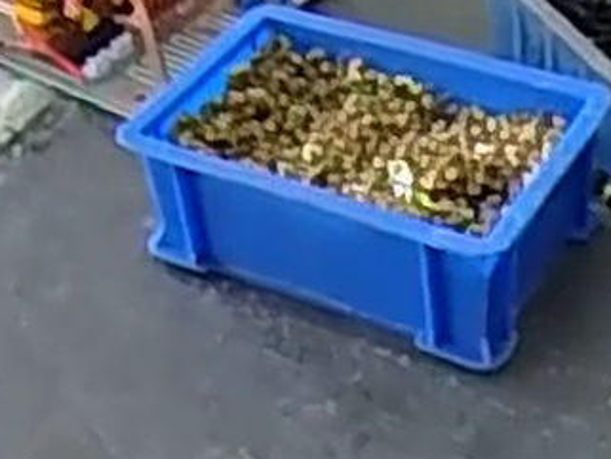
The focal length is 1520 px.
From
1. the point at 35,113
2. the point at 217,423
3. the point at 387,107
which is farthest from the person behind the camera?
the point at 35,113

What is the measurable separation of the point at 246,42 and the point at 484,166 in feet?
0.384

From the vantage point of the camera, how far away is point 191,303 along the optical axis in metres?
0.536

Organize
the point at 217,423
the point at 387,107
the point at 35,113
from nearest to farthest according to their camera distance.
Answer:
1. the point at 217,423
2. the point at 387,107
3. the point at 35,113

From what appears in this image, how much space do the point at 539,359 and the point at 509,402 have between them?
23 millimetres

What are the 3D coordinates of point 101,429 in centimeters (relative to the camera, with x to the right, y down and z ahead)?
(-6.6, 6.4, 49.4)

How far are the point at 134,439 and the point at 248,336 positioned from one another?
56 mm

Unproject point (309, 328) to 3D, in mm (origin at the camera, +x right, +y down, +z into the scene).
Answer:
(1, 34, 522)

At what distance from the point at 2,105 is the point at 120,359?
177mm

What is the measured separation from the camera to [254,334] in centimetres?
52.2

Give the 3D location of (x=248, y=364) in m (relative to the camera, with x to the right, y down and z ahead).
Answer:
(-0.019, 0.045, 0.511)

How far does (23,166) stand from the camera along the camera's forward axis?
2.011ft

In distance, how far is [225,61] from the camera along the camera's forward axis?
57.0 centimetres

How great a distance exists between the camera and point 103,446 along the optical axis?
0.488m

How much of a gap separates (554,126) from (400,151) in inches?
2.14

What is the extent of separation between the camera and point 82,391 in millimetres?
507

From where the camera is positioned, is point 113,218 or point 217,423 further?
point 113,218

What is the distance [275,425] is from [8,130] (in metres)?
0.212

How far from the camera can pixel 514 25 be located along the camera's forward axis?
1.991 feet

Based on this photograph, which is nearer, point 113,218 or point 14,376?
point 14,376

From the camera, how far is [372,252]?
0.488 meters

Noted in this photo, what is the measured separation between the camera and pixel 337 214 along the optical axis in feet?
1.598
